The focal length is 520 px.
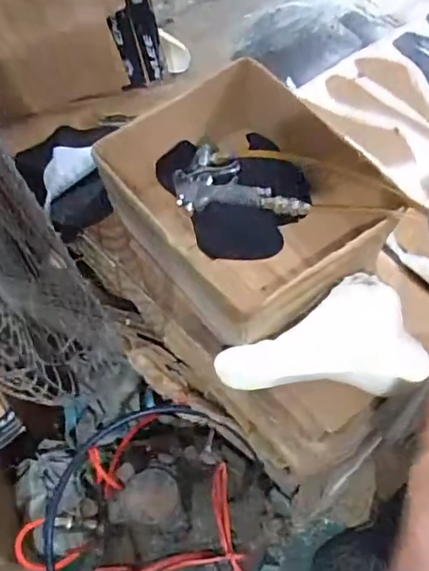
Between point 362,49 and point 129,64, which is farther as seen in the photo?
point 362,49

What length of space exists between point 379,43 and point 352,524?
1.07 metres

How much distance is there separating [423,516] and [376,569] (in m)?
0.93

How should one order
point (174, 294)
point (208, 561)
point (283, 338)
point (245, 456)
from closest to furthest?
point (283, 338) < point (174, 294) < point (208, 561) < point (245, 456)

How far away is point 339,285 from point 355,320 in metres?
0.05

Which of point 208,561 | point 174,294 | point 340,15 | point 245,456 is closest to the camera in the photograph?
point 174,294

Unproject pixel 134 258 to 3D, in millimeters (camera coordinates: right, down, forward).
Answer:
(-115, -38, 752)

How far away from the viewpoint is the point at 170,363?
30.89 inches

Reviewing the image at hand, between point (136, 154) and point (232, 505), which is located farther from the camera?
point (232, 505)

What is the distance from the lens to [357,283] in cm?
68.1

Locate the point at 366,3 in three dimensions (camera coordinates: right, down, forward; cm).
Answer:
(31.5, -58.3, 110.8)

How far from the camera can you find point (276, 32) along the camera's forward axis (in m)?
1.04

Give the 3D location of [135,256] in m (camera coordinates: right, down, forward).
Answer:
(-0.116, -0.042, 0.761)

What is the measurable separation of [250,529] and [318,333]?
0.43 meters

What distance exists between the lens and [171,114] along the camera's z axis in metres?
0.73

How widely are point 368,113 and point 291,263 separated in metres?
0.36

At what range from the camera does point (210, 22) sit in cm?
108.9

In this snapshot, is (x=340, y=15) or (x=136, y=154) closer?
(x=136, y=154)

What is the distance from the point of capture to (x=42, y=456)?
110.8 cm

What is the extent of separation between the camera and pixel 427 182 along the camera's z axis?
2.711ft

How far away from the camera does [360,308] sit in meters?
0.67

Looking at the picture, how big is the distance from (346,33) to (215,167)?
0.49 metres

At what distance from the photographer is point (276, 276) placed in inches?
28.94
